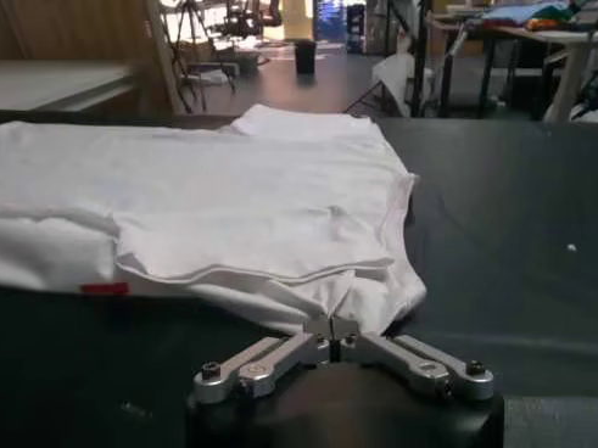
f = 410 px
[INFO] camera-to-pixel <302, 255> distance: 29 cm.
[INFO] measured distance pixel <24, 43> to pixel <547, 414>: 181 cm.
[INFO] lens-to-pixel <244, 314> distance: 25 cm.
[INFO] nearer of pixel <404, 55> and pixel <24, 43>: Pixel <24, 43>.
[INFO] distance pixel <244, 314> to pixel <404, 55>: 339 cm.
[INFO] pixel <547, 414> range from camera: 19 cm.
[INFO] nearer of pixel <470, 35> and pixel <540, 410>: Pixel <540, 410>.
